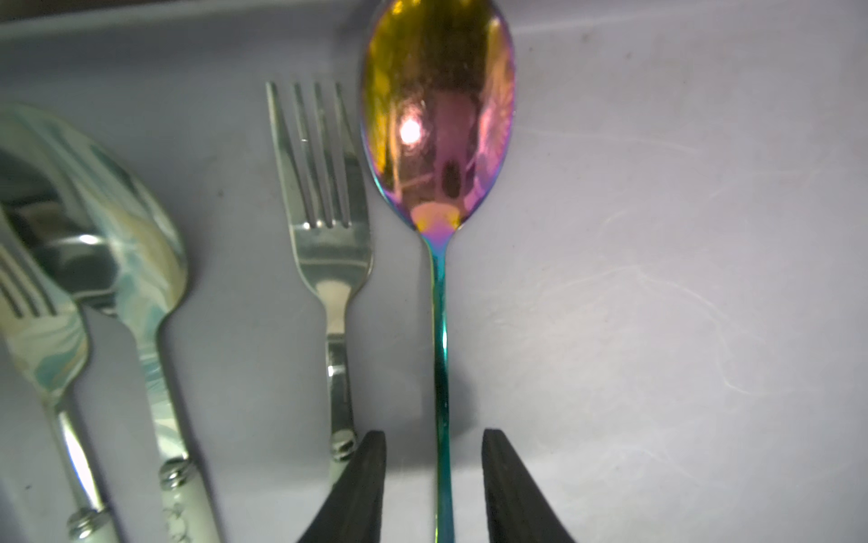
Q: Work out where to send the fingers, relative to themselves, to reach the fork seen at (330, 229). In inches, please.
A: The gripper-frame move from the fingertips to the fork seen at (330, 229) is 1.2 in to the left, 2.3 in up and 0.9 in forward.
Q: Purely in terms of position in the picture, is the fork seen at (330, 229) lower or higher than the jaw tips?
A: In the picture, the fork seen at (330, 229) appears higher than the jaw tips.
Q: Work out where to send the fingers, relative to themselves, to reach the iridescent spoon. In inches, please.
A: The gripper-frame move from the fingertips to the iridescent spoon is 0.0 in to the right, 3.7 in up and 0.9 in forward.
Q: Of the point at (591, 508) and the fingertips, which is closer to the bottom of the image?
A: The point at (591, 508) is closer to the bottom edge than the fingertips.
